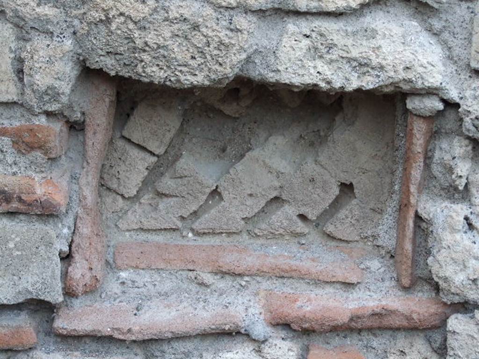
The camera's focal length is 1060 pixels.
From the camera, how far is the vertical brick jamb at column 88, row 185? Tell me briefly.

1.53 m.

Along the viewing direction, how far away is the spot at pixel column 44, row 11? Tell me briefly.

1.43 m from the camera.

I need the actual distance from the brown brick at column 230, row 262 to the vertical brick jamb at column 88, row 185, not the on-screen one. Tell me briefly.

They're about 0.24 m apart.

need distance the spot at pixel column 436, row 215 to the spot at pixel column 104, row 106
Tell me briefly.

It's about 0.50 m.

